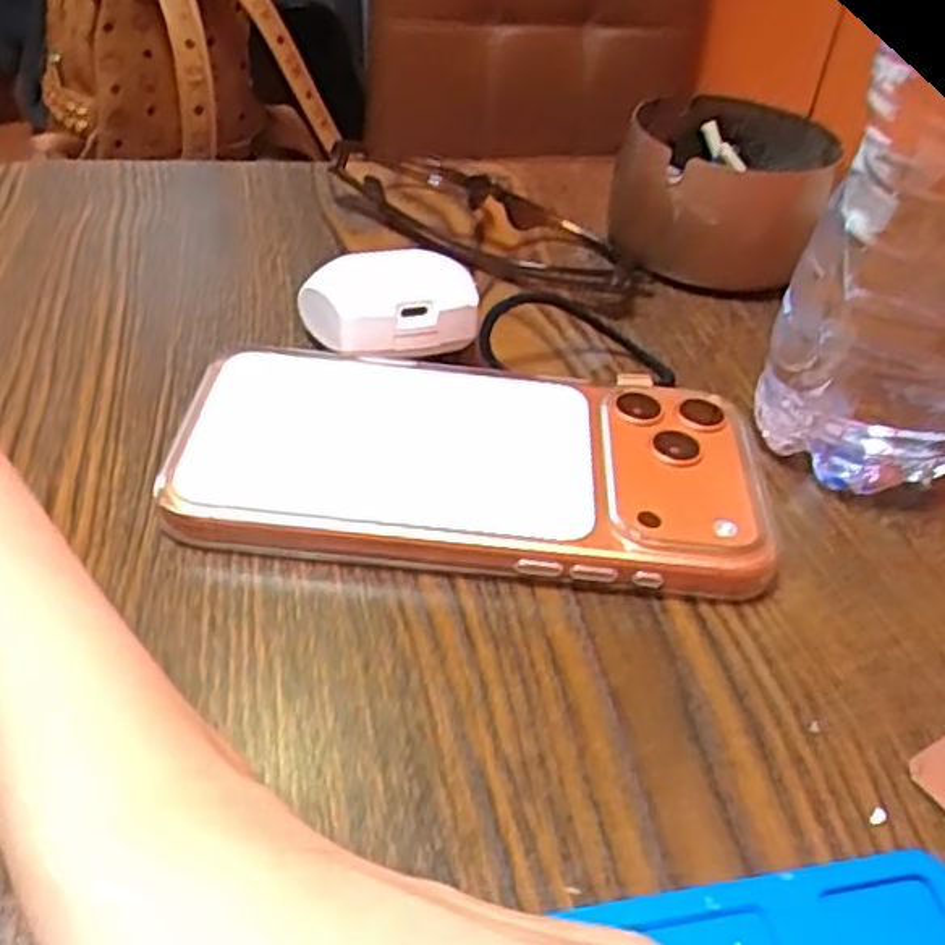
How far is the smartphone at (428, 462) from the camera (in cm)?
28.8
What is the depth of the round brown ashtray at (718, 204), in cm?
41.5
